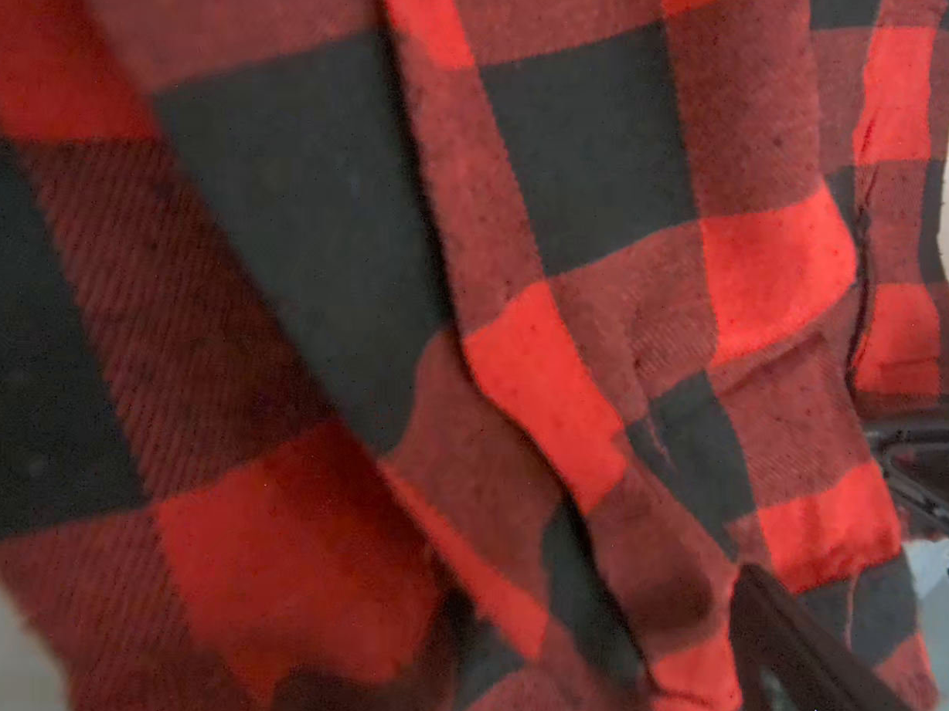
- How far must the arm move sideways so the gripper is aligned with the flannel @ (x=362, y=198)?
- Left 2.1 cm
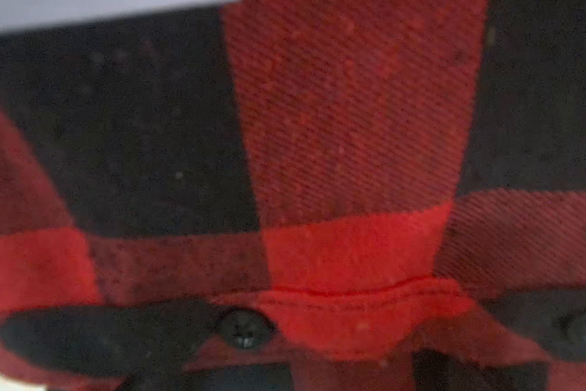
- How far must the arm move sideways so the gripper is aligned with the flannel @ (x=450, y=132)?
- Right 2.6 cm
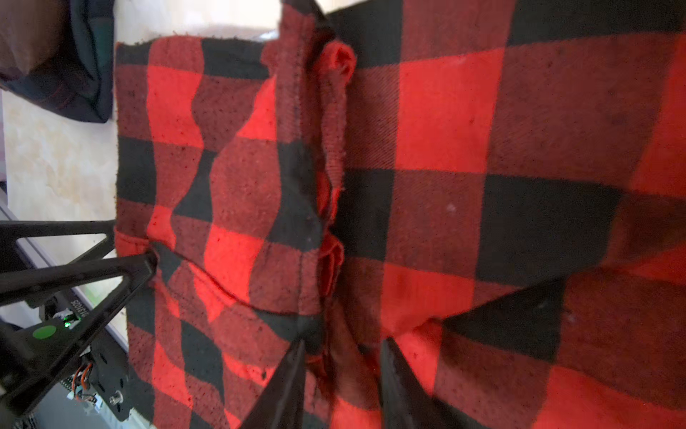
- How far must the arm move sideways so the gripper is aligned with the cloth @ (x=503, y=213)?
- Right 5.9 cm
